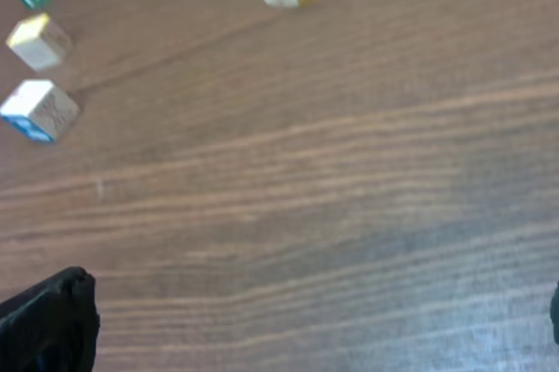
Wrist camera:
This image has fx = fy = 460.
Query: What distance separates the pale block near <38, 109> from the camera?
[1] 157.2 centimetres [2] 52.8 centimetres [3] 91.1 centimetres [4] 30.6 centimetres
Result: [4] 30.6 centimetres
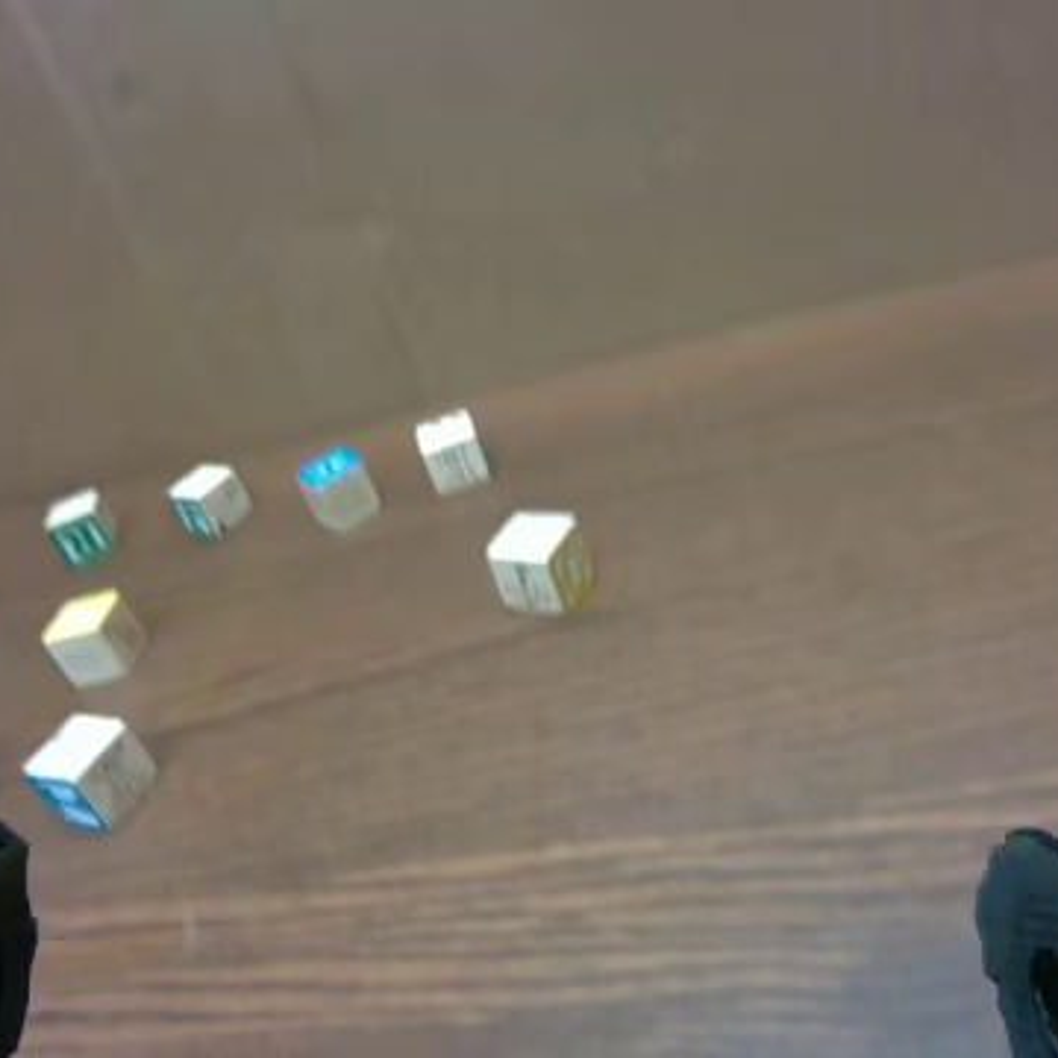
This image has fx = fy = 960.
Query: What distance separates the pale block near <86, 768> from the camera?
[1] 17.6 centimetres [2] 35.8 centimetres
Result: [2] 35.8 centimetres
